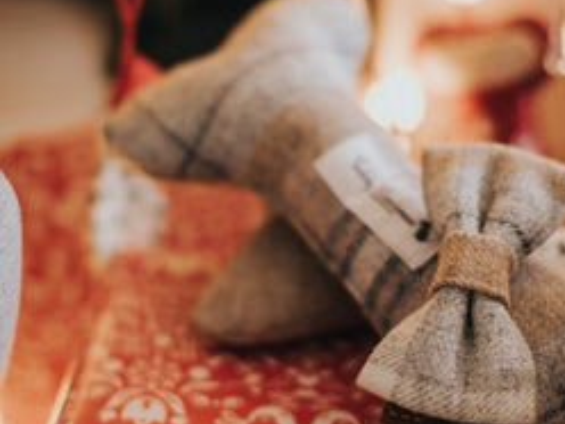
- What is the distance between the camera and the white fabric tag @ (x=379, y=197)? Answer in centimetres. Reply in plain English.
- The distance from the camera to the white fabric tag @ (x=379, y=197) is 61.0 cm.
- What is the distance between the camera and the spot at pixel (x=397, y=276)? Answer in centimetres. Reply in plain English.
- The distance from the camera to the spot at pixel (x=397, y=276) is 59.7 cm.
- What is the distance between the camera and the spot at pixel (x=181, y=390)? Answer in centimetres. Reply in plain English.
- The distance from the camera to the spot at pixel (x=181, y=390) is 62.4 cm.
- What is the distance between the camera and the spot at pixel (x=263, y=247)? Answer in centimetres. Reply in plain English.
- The distance from the camera to the spot at pixel (x=263, y=247) is 67.4 cm.
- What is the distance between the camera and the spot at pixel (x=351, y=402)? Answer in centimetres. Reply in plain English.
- The distance from the camera to the spot at pixel (x=351, y=402) is 62.2 cm.
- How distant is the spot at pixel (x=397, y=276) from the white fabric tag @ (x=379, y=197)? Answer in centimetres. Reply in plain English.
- The white fabric tag @ (x=379, y=197) and the spot at pixel (x=397, y=276) sit about 3.4 cm from each other.
